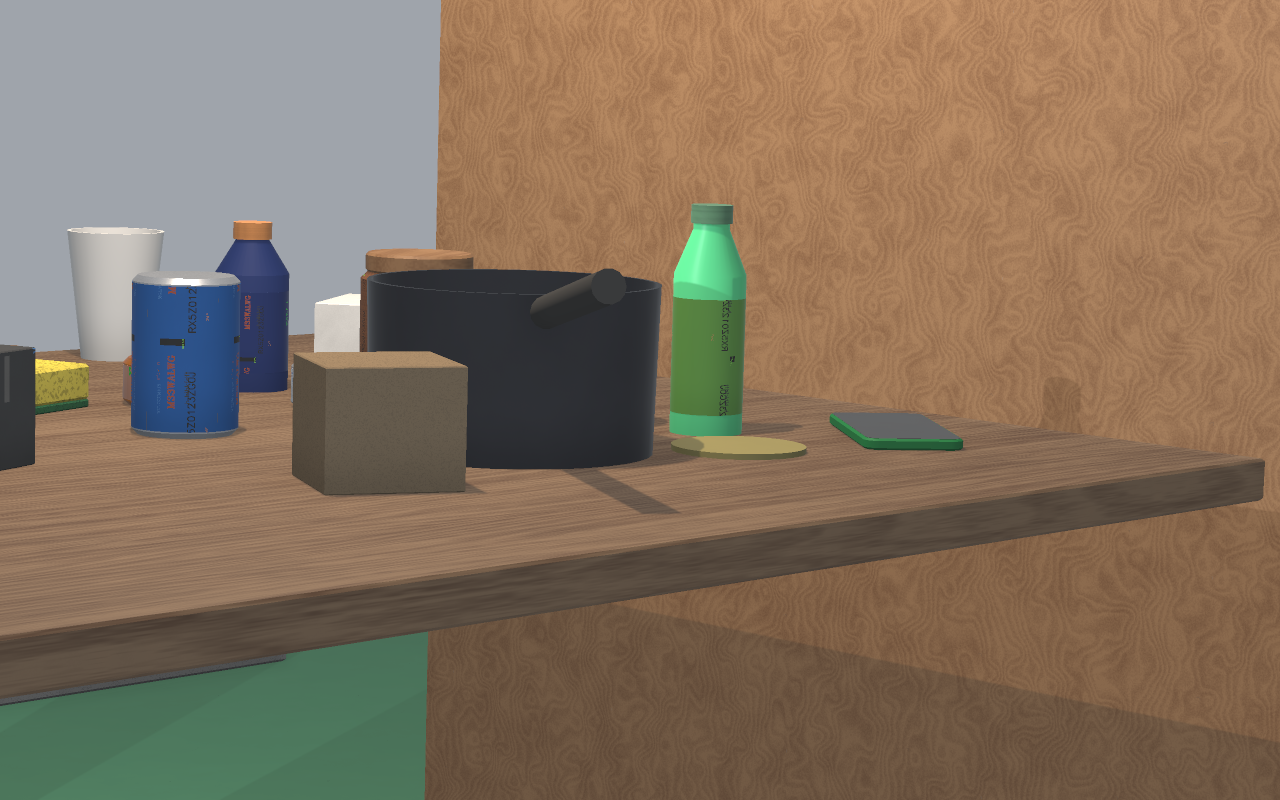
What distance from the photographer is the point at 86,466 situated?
2047 millimetres

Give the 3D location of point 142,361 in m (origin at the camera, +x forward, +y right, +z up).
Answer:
(2.188, -0.340, 0.026)

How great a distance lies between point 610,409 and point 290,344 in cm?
77.0

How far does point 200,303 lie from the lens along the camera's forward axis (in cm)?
217.5

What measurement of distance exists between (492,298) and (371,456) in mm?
165

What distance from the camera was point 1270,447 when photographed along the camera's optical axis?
7.867 feet

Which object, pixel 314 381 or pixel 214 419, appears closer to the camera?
pixel 314 381

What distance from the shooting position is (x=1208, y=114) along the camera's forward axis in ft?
7.929

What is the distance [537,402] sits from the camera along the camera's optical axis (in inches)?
82.02

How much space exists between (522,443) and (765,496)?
0.180 metres

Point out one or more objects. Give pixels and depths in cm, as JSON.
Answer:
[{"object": "bottle", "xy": [260, 307], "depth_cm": 245.4}, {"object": "can", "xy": [185, 354], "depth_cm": 217.7}]

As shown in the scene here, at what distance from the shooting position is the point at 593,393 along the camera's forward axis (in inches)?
82.60

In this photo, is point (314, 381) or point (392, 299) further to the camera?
point (392, 299)

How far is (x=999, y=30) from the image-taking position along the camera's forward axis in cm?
254.9

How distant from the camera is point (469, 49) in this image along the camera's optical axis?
2982mm

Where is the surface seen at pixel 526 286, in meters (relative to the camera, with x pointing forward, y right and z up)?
(2.267, -0.080, 0.080)

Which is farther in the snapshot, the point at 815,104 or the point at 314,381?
the point at 815,104

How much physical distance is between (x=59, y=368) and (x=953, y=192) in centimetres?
74.4
